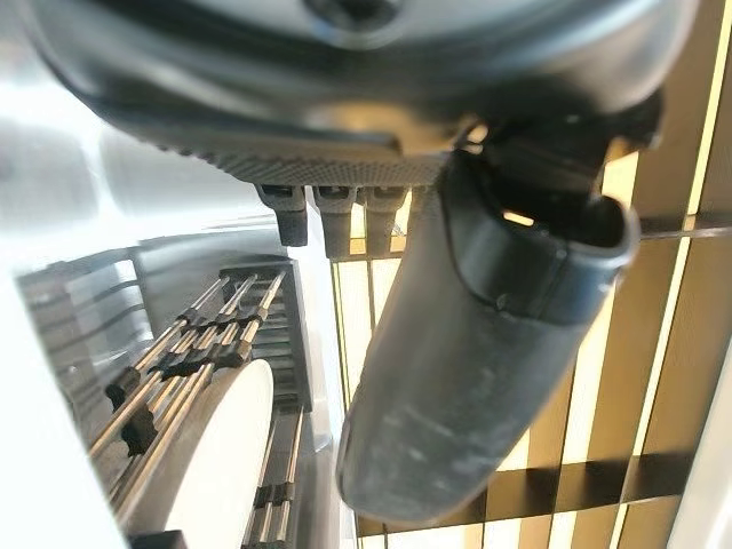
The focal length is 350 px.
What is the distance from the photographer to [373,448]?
7.5cm

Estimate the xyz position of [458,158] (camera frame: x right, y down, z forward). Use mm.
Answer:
(12, -21, 55)

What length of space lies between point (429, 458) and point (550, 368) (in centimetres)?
3.0

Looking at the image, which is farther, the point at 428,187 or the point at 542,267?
the point at 428,187

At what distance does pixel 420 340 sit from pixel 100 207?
52.1 centimetres

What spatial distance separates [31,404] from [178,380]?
0.380ft

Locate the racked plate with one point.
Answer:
(212,459)

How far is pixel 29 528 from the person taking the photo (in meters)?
0.070

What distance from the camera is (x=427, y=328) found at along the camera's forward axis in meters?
0.060

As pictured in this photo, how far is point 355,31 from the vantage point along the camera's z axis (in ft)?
0.138

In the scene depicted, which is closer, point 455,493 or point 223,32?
point 223,32

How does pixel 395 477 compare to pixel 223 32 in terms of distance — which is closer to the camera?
pixel 223 32

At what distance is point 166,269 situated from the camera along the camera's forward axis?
464 millimetres

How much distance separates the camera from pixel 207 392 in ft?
0.695

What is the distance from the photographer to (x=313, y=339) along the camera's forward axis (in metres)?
0.499

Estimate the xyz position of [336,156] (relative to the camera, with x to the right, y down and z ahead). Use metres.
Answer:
(-0.008, -0.024, 0.064)

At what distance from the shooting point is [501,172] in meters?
0.054

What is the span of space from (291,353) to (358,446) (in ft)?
1.349
